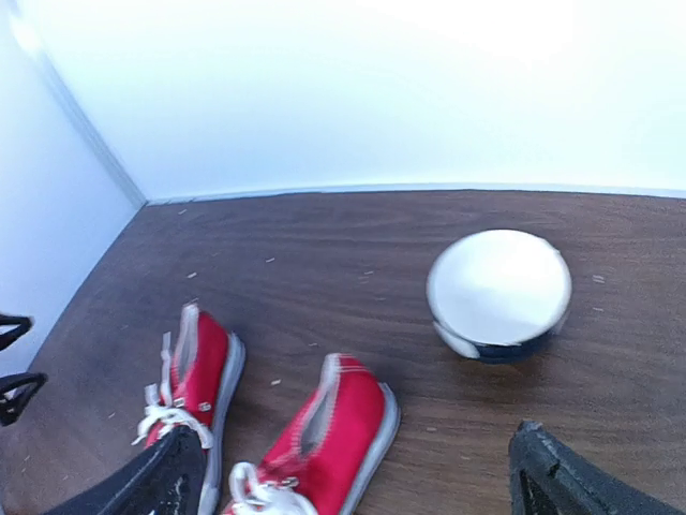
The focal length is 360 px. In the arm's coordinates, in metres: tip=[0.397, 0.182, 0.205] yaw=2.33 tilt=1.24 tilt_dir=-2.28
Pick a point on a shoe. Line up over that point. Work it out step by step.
Shoe: pixel (317, 471)
Where the gripper would land: (435, 510)
Gap right in the picture ≈ -0.077 m
Gap up in the picture ≈ 0.032 m
Picture right, in the arm's axes = (cos(yaw), sin(yaw)) = (cos(2.33), sin(2.33)) = (-0.688, 0.725)
Picture up, in the arm's axes = (-sin(yaw), cos(yaw)) = (-0.725, -0.688)
Move = gap right × picture right + gap up × picture up = -0.077 × (-0.688, 0.725) + 0.032 × (-0.725, -0.688) = (0.030, -0.078) m
New position = tip + move = (0.397, 0.182) + (0.030, -0.078) = (0.427, 0.104) m
Distance to move = √(0.030² + (-0.078)²) = 0.084 m
Lined up to begin with (within 0.02 m)? 0.084 ≥ 0.02, so no
